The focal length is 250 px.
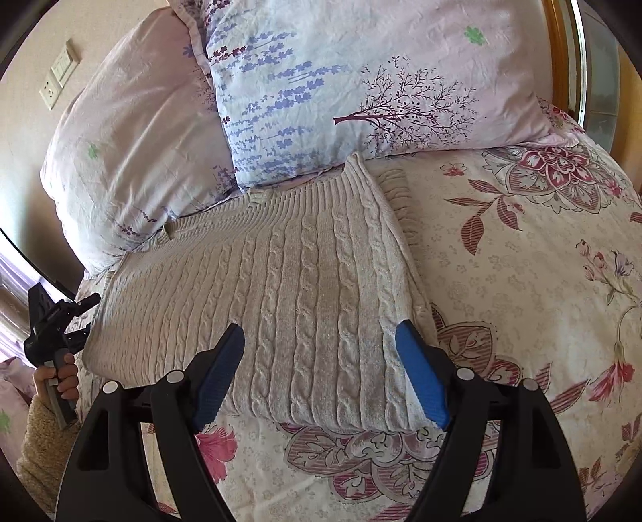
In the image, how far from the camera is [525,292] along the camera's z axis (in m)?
0.119

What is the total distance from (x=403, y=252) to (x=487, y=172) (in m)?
0.139

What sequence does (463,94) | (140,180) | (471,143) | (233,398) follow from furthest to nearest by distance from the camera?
1. (140,180)
2. (471,143)
3. (463,94)
4. (233,398)

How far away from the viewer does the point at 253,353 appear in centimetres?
14.9

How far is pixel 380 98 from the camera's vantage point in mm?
183

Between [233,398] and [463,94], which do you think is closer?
[233,398]

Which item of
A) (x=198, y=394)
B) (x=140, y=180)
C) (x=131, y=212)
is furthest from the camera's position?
(x=131, y=212)

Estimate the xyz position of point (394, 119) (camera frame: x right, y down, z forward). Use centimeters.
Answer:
(6.7, -12.8, 19.2)

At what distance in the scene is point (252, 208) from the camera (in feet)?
0.888

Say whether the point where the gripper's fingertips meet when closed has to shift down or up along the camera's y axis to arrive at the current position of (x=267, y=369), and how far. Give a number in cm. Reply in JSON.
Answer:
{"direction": "down", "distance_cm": 3.0}

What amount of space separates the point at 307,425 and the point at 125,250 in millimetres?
443

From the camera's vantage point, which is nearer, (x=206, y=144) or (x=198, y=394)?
(x=198, y=394)

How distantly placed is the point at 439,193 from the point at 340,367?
167mm

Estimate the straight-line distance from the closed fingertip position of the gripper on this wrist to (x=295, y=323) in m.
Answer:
0.029

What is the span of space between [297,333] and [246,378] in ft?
0.148

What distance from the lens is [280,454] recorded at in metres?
0.118

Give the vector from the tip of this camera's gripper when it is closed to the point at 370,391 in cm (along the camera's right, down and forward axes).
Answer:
(2.4, 2.9, -1.9)

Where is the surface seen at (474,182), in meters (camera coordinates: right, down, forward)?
(0.141, -0.072, 0.188)

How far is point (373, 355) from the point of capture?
0.122m

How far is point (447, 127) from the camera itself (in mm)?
184

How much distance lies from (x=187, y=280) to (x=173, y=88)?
0.242m

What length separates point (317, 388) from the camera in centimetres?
12.1

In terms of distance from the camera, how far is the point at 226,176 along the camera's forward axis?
302 mm

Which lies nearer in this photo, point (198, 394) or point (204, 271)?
point (198, 394)

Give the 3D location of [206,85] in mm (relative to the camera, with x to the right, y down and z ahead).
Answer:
(-145, -224, 232)

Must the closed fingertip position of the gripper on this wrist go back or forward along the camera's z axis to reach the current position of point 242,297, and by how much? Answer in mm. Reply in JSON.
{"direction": "forward", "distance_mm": 51}
